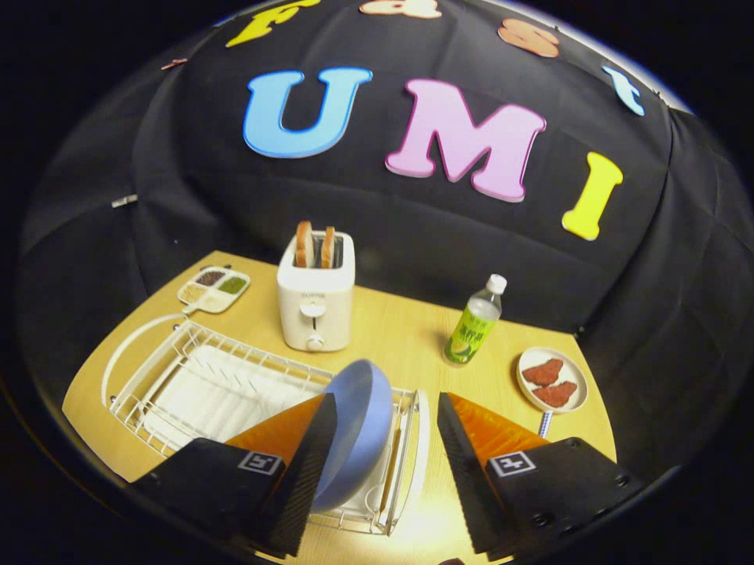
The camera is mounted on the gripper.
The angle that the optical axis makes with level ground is 35 deg.
